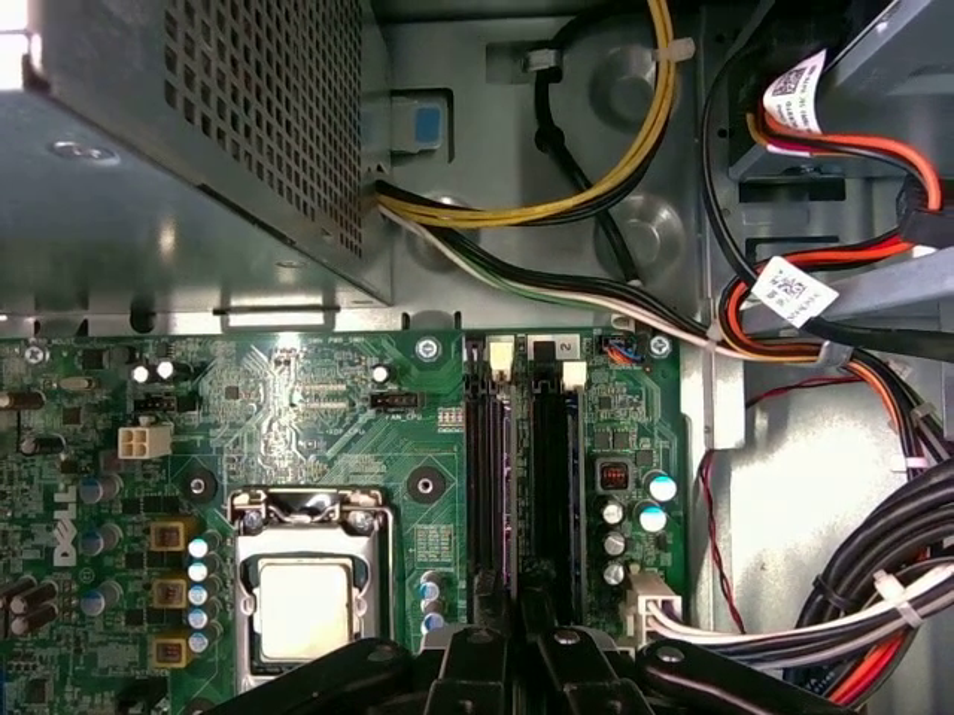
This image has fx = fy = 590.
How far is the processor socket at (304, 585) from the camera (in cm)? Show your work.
True span ≈ 4.9 cm
Opposite edges: (236, 589), (391, 582)
Apparent span = √((391 - 236)² + (589 - 582)²) = 155 px
Depth = focal length × true span / apparent span = 590 × 4.9 / 155 = 18.7 cm
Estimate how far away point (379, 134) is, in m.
0.185
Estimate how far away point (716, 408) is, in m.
0.188
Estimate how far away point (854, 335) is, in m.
0.121
